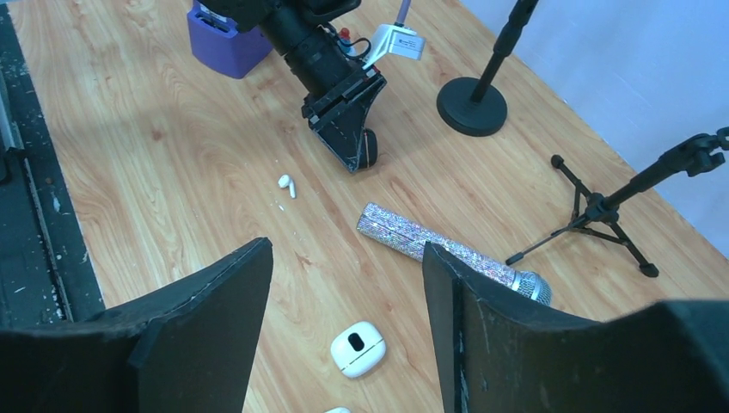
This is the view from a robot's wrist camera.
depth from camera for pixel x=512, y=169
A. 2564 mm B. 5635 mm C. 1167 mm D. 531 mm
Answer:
D.
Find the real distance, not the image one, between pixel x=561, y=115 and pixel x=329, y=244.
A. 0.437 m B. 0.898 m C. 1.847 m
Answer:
A.
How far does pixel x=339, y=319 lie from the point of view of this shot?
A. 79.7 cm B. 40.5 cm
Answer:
B.
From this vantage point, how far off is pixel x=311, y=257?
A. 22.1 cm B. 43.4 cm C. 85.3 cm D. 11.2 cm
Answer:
B.
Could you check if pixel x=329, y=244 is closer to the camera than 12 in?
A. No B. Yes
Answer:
A.
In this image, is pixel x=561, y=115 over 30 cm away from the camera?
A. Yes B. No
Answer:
A.
